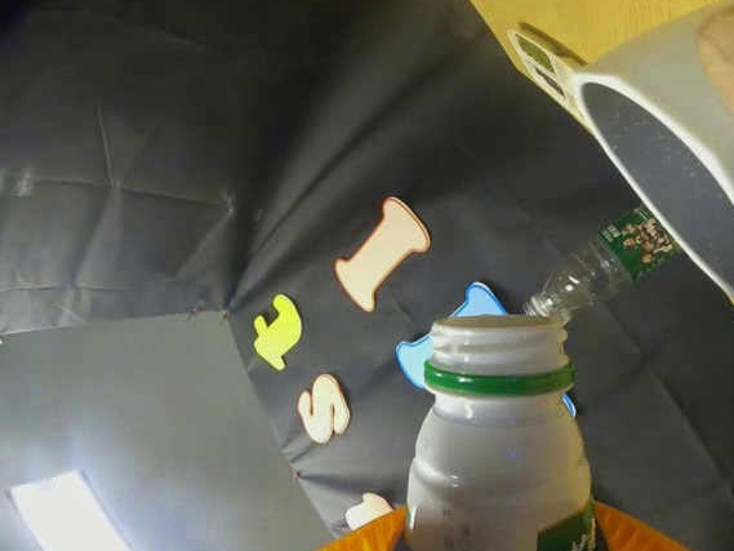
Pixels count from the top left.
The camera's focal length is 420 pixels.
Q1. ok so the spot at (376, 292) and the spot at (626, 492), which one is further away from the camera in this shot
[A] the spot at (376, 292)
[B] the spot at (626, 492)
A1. A

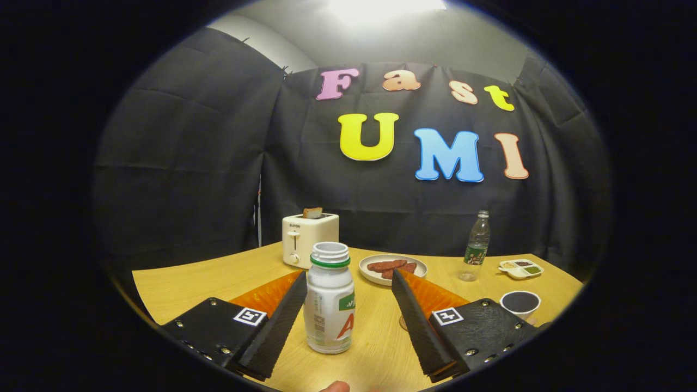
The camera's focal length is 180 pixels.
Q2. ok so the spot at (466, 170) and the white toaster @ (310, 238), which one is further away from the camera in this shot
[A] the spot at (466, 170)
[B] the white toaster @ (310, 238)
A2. A

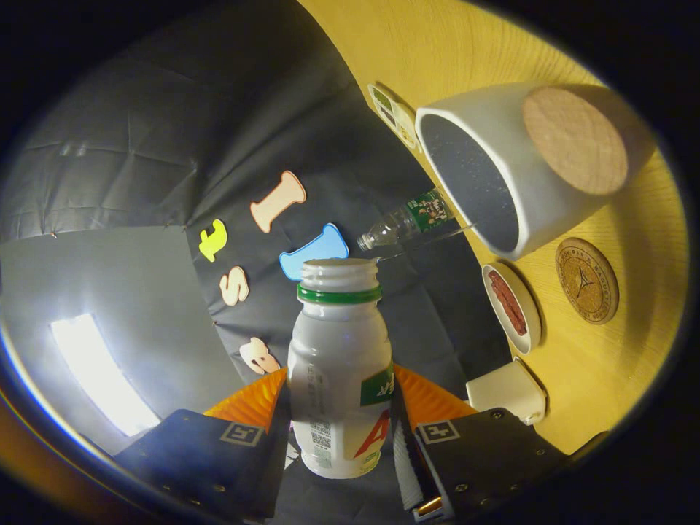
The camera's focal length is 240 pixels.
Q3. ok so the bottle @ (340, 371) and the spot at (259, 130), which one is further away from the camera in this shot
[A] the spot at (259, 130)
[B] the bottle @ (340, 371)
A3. A

